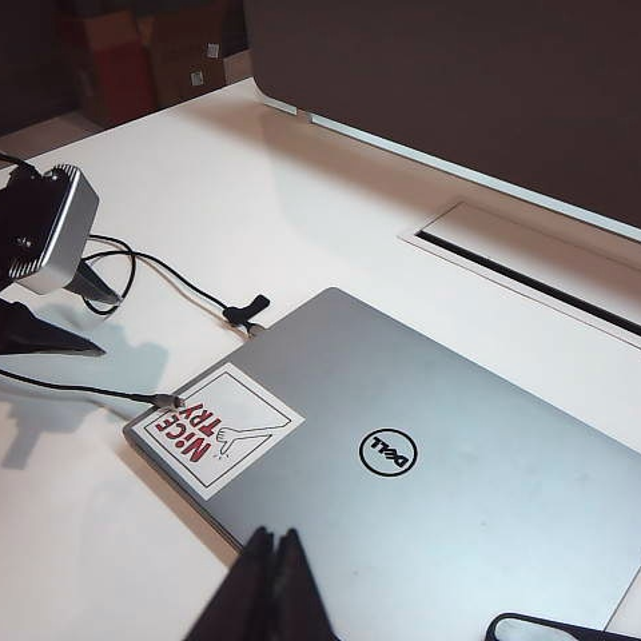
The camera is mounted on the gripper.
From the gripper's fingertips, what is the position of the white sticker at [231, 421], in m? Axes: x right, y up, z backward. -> -0.068, -0.039, -0.353
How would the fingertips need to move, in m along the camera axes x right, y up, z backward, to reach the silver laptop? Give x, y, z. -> 0.082, -0.081, -0.298
